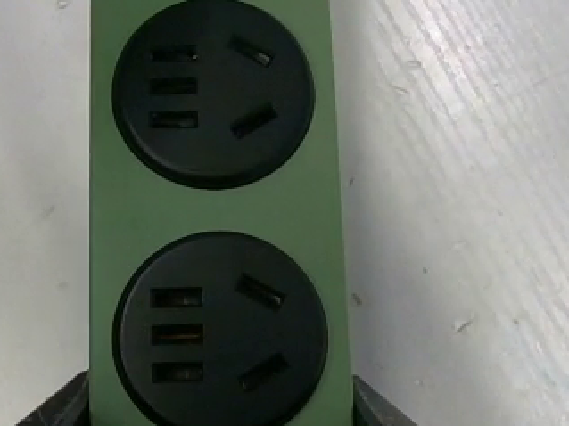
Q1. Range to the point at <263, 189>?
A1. 5.0 in

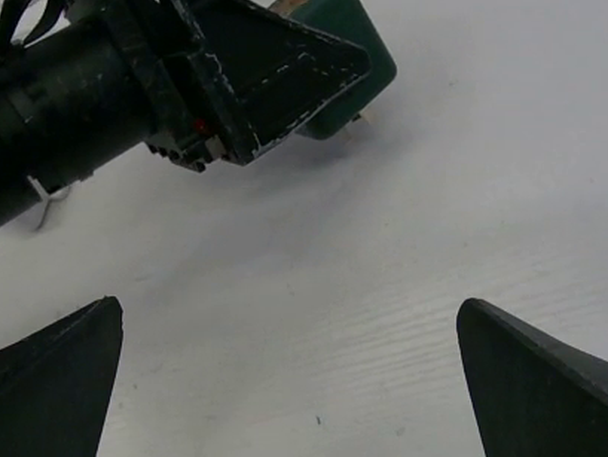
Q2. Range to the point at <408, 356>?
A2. 12.0 in

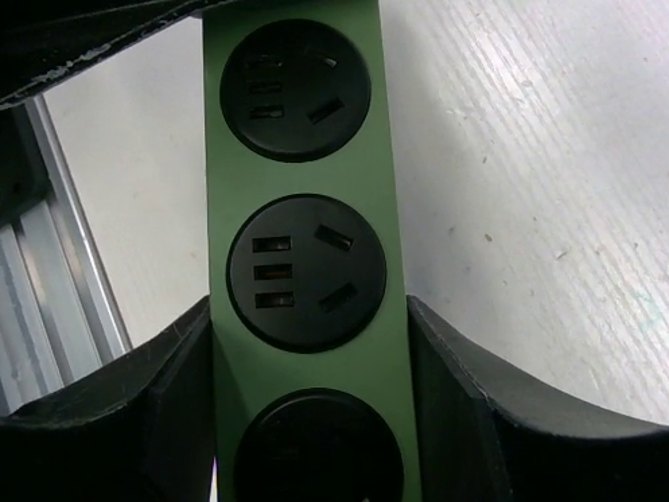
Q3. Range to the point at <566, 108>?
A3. 8.5 in

